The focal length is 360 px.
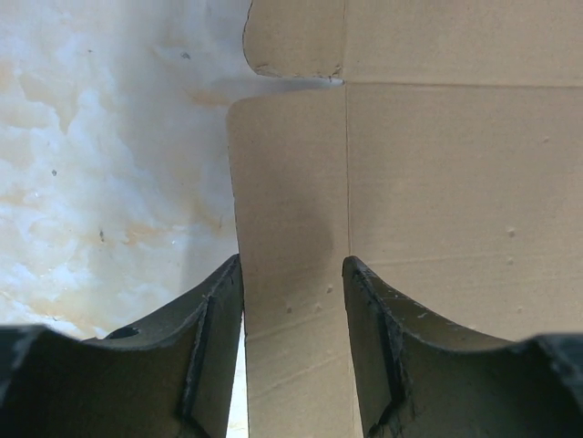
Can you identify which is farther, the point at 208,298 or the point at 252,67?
the point at 252,67

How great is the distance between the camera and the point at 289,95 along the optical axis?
147 millimetres

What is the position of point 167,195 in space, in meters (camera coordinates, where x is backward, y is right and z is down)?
(-0.167, -0.061, -0.011)

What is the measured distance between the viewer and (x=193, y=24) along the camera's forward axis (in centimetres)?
14.1

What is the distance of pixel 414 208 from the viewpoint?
17.1 cm

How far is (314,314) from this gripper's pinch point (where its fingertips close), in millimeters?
28

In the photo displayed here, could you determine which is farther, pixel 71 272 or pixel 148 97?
pixel 71 272

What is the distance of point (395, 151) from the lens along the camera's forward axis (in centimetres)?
16.5

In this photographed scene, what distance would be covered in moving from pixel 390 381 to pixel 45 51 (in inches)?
6.53

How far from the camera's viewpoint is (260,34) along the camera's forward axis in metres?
0.146

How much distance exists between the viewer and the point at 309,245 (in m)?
0.158

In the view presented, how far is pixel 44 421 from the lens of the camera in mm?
37

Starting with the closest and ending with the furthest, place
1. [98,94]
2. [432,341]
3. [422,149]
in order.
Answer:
1. [432,341]
2. [98,94]
3. [422,149]

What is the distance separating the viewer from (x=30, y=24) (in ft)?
0.434

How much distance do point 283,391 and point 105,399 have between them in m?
0.126

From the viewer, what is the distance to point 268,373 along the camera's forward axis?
0.157m

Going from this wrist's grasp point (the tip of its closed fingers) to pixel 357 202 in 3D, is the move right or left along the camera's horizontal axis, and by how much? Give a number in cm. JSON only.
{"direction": "right", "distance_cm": 2.7}

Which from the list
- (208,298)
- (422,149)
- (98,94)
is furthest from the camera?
(422,149)

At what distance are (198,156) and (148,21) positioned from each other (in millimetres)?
56

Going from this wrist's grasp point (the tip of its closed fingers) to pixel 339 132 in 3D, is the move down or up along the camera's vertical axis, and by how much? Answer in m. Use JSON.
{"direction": "up", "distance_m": 0.057}

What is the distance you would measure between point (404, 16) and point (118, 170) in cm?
14.2

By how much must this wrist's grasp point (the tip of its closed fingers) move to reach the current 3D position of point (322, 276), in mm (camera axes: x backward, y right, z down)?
(-13, 11, 6)

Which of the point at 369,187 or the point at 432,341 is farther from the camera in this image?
the point at 369,187

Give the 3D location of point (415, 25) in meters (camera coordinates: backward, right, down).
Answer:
(-0.154, 0.052, -0.085)

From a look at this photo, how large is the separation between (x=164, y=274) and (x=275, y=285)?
66 mm

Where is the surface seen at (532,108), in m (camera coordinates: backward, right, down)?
(-0.176, 0.118, -0.056)

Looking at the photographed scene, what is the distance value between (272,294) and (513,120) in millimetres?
145
